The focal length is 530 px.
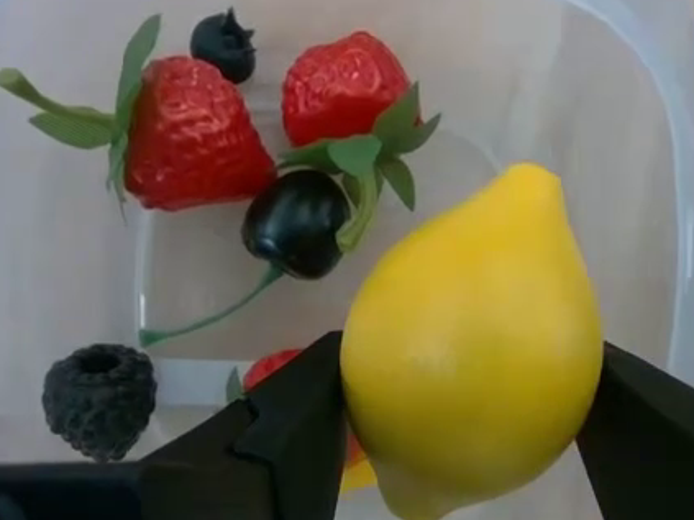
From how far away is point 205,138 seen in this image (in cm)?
10.9

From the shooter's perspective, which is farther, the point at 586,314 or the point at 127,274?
the point at 127,274

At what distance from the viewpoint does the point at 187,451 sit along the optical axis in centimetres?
6.3

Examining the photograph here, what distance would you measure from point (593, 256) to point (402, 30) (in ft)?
0.301

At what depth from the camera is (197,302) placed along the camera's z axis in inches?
5.77

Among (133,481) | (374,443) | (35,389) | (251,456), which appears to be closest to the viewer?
(133,481)

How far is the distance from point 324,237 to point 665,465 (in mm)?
82

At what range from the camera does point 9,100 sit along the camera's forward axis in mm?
134

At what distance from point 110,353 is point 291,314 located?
45 millimetres

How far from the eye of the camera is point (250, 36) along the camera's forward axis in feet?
0.423

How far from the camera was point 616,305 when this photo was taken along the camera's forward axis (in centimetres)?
16.9

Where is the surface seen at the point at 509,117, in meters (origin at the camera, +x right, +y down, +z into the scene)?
(0.049, -0.043, 0.155)

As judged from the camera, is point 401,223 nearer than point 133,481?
No

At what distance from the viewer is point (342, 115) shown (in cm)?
11.3

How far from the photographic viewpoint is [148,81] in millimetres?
107

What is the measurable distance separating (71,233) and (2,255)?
0.052 feet

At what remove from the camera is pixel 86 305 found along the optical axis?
142 mm

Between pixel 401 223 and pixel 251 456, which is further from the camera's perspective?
pixel 401 223

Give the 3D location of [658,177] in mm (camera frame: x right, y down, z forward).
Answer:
(105, -28, 167)

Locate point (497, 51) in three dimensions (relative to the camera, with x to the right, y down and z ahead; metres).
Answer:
(0.045, -0.062, 0.153)

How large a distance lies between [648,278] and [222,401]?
14.2 cm

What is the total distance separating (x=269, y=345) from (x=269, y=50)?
79 millimetres

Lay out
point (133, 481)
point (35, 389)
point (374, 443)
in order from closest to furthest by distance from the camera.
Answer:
point (133, 481)
point (374, 443)
point (35, 389)
